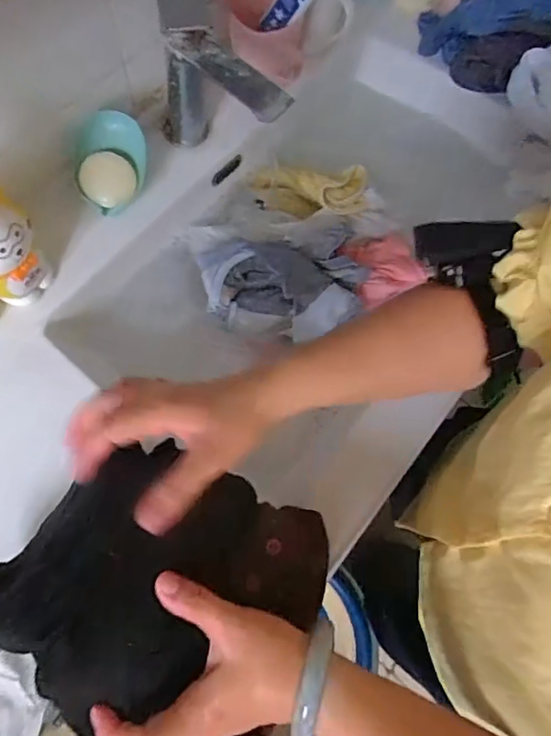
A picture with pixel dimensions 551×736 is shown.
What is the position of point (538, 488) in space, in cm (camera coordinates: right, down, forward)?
(13.0, 5.9, 27.8)

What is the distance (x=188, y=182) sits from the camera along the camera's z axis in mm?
680

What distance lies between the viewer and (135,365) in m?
0.597

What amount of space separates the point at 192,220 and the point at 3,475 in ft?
1.204

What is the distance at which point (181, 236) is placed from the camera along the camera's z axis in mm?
678

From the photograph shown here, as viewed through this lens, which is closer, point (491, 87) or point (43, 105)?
point (43, 105)

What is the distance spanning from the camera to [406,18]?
2.356ft

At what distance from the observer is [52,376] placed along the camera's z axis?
1.821 feet

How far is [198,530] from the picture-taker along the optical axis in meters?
0.430

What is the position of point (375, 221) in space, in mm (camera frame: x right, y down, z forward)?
(128, -189, 687)

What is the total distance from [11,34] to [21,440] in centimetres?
36.8

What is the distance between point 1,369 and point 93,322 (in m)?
0.106

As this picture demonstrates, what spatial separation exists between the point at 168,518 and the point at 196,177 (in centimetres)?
47.8

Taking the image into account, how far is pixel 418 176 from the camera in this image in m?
0.714

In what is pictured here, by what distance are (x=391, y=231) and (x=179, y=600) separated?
0.505m

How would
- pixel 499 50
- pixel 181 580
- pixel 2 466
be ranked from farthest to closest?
1. pixel 499 50
2. pixel 2 466
3. pixel 181 580

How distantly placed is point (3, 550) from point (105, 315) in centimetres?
25.5

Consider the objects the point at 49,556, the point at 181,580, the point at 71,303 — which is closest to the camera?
the point at 181,580

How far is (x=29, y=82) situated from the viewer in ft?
1.643

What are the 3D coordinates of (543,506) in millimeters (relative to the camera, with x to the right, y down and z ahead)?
(131, 66, 275)

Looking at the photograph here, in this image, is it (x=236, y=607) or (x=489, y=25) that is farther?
(x=489, y=25)

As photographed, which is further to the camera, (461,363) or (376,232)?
(376,232)

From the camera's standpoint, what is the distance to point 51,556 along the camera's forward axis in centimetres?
41.3
